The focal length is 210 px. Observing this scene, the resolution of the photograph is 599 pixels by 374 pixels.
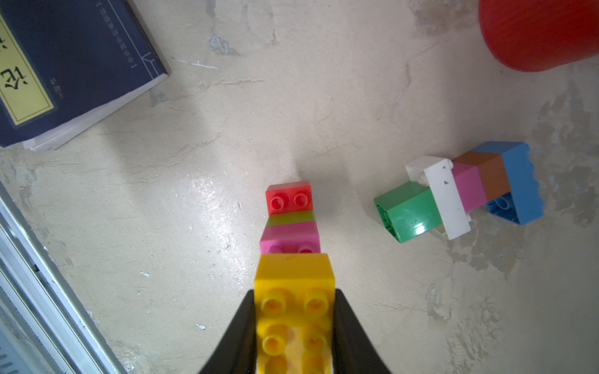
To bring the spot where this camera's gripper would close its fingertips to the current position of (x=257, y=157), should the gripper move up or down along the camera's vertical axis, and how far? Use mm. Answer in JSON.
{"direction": "up", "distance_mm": 75}

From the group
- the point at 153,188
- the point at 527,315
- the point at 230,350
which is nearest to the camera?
the point at 230,350

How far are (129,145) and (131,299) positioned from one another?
0.513 ft

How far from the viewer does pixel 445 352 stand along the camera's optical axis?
0.800ft

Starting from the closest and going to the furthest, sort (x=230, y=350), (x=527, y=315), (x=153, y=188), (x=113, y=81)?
(x=230, y=350) < (x=113, y=81) < (x=153, y=188) < (x=527, y=315)

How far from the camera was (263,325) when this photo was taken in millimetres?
83

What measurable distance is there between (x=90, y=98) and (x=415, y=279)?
344 mm

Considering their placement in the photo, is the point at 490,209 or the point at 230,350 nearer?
the point at 230,350

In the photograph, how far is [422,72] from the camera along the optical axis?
0.610 feet

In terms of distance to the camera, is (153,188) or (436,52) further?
(153,188)

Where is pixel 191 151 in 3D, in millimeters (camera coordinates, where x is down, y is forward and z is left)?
(-30, 198, 98)

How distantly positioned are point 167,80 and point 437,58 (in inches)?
9.36

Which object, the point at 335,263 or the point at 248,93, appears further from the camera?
the point at 335,263

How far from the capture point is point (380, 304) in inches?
9.12

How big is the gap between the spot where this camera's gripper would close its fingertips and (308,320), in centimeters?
1.2

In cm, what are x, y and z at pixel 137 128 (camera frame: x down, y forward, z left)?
(-4.8, 19.4, 14.6)

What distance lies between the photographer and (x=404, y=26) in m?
0.179

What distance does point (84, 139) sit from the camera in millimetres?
195

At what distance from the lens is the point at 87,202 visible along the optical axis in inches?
8.16

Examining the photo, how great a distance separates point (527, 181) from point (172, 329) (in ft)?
1.211

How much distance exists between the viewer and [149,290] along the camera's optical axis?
0.228 m

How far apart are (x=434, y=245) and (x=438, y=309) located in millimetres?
74

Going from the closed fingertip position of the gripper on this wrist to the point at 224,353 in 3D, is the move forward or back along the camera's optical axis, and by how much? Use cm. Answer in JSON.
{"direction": "back", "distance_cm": 3.2}

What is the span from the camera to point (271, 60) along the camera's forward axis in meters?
0.184

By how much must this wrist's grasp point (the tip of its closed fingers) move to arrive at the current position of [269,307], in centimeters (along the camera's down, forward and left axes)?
(-0.6, -1.3, 1.1)

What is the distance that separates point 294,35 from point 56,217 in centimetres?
28.2

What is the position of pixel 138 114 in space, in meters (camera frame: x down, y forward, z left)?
(-0.060, 0.191, 0.143)
